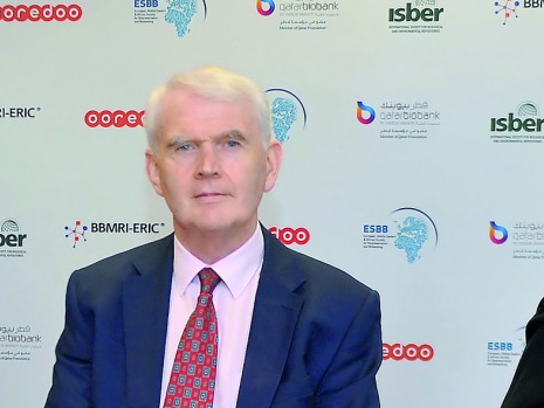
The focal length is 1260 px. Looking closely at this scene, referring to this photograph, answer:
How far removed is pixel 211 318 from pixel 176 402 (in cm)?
19

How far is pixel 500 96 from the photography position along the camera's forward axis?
448 cm

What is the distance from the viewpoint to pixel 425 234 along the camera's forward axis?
14.8 ft

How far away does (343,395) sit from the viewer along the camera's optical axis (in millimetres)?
2610

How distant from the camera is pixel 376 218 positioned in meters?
4.53

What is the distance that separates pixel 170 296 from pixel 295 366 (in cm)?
32

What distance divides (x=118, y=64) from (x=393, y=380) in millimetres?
1527

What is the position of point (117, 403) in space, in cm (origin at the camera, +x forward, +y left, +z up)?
(260, 32, -41)

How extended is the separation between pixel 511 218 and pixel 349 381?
2.01 metres

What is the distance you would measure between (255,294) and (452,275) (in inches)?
76.8

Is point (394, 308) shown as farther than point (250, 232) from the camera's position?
Yes

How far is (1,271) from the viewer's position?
472cm

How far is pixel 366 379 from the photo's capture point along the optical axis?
2.65 meters

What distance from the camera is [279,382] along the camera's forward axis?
2581mm

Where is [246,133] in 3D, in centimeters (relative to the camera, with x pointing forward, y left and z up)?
(271, 6, 15)

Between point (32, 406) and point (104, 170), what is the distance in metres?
0.93

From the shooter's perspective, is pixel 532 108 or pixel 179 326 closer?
pixel 179 326

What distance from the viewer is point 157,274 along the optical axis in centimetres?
272

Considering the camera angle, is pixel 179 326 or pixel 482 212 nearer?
pixel 179 326

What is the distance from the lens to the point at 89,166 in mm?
4668

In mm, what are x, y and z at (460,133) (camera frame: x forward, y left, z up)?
(4494, -667, 248)
